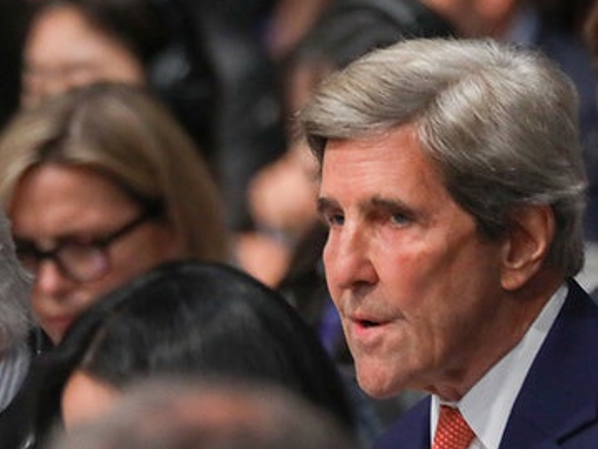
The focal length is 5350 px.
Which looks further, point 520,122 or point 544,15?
point 544,15

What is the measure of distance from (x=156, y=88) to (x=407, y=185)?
4.19 metres

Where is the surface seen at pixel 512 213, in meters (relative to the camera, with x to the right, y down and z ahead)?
(0.31, -0.02, 7.88)

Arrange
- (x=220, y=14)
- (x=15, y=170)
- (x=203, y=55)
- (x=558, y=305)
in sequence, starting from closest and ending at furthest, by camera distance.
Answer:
(x=558, y=305) < (x=15, y=170) < (x=203, y=55) < (x=220, y=14)

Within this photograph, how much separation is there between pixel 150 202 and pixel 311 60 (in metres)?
2.18

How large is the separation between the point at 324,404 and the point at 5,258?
2004 millimetres

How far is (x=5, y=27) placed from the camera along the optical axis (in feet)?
45.2

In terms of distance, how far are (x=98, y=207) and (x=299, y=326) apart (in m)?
2.92

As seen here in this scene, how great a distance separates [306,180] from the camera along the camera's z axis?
39.4ft

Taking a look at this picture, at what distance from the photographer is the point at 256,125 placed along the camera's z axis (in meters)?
14.1

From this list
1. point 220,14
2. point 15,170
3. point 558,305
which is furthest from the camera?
point 220,14

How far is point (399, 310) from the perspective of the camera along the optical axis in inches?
309

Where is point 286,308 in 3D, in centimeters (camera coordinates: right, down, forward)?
(-2, 11, 702)

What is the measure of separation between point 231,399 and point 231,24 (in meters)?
11.4

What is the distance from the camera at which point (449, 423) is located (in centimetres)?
795

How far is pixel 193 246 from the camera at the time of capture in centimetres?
993

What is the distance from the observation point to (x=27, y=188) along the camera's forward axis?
992 cm

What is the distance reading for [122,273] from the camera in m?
9.82

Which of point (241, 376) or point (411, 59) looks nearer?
point (241, 376)

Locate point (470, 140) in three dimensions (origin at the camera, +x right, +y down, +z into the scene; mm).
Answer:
(252, -123, 7843)

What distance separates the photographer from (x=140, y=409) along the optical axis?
16.1 ft

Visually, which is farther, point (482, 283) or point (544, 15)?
point (544, 15)

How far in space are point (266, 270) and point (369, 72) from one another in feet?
12.5
